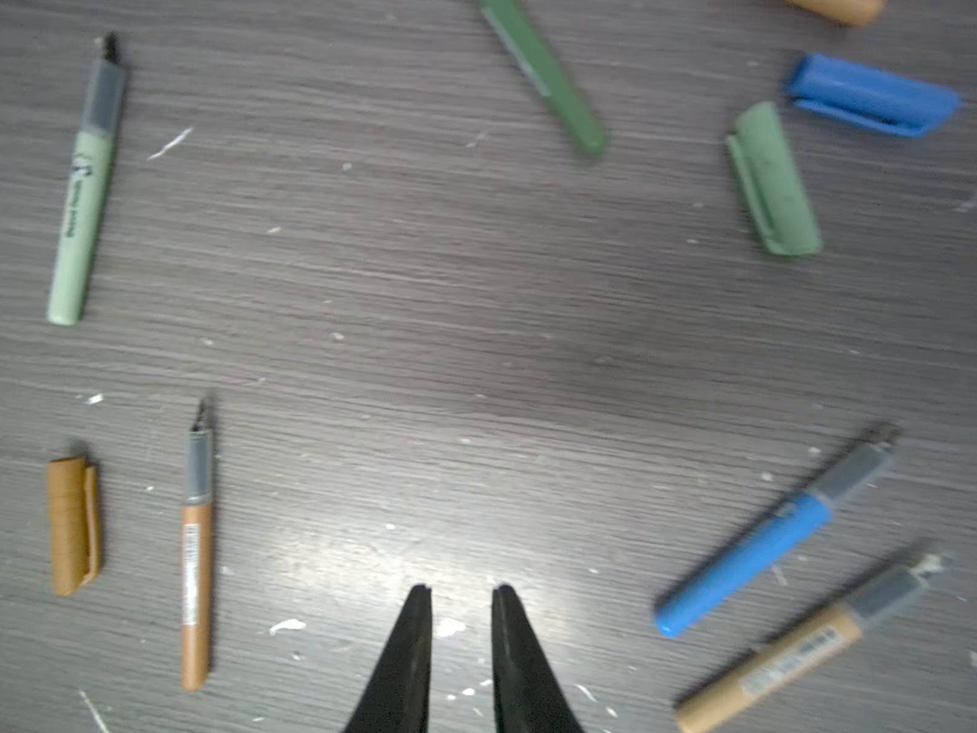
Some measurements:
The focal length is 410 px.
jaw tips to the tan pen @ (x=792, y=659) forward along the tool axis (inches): 1.4
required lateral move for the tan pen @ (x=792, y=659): right
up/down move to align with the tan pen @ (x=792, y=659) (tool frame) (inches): down by 3.3
